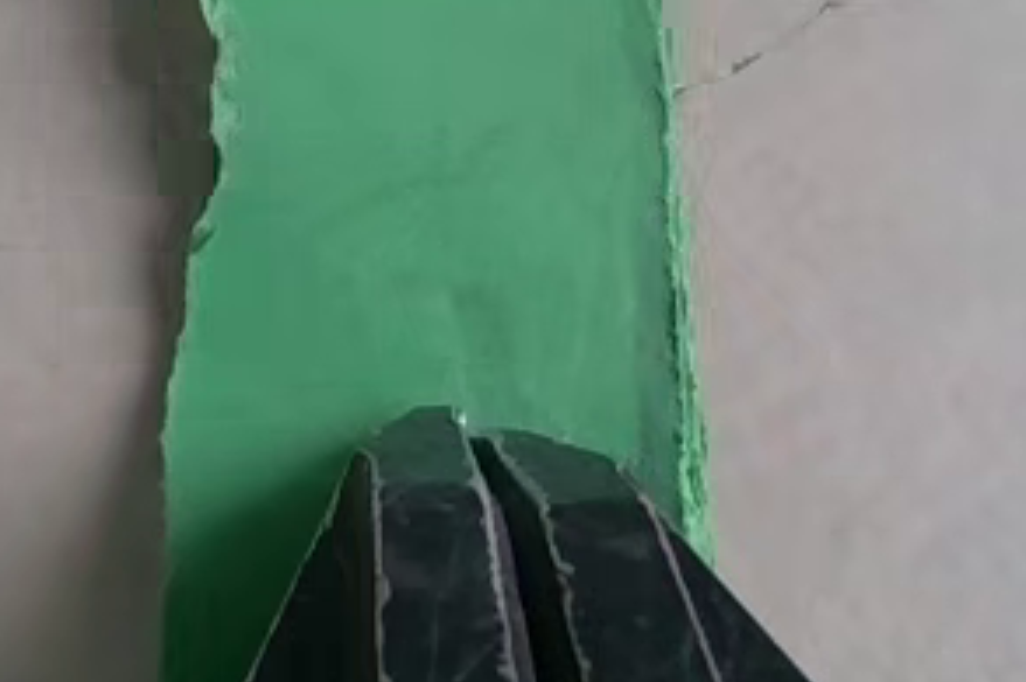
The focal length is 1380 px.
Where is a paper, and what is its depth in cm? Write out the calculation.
Pixel: (446, 222)
Opposite edges: (216, 104), (671, 111)
Span in the image = sqrt((671 - 216)^2 + (111 - 104)^2) = 455 px
Physical span: about 3.9 cm
Distance = focal length * physical span / span in the image = 1380 * 3.9 / 455 = 11.8 cm
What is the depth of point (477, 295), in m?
0.110
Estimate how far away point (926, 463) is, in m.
0.109
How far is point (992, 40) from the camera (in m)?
0.124
